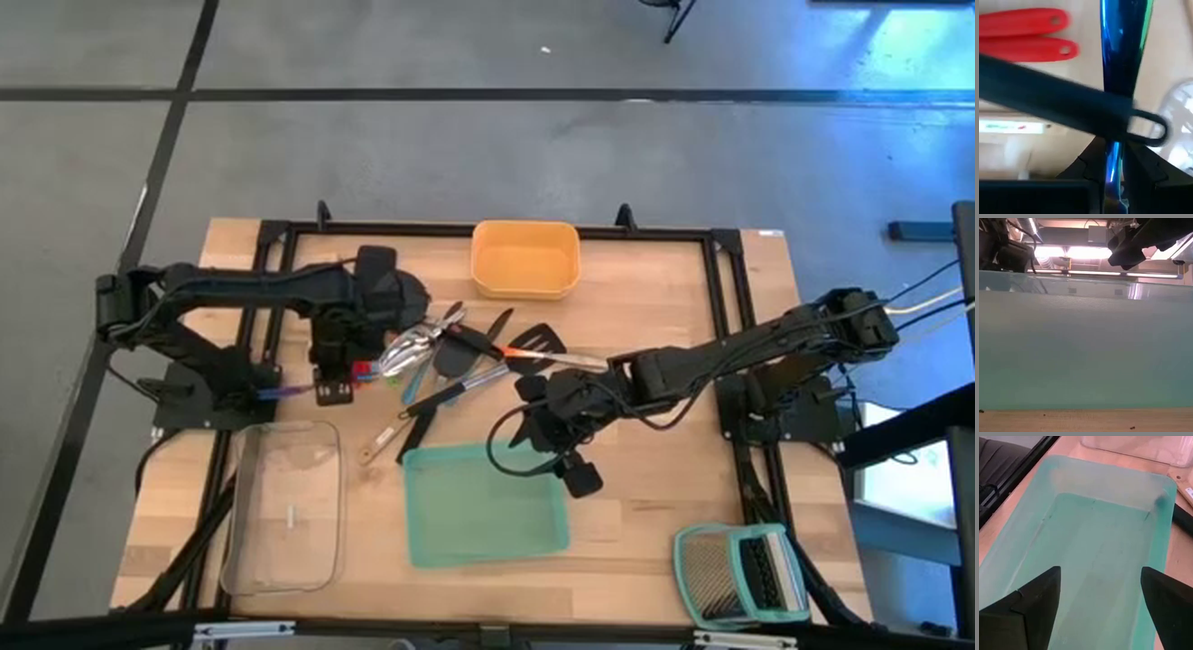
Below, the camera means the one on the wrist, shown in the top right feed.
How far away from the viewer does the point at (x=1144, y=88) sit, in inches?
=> about 7.4in
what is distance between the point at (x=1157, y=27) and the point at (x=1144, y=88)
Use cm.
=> about 5.6cm
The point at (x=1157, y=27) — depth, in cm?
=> about 15.7cm
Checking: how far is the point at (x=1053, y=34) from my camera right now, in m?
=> about 0.145m
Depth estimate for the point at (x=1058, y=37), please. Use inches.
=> about 5.8in
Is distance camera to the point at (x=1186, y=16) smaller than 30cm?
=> yes
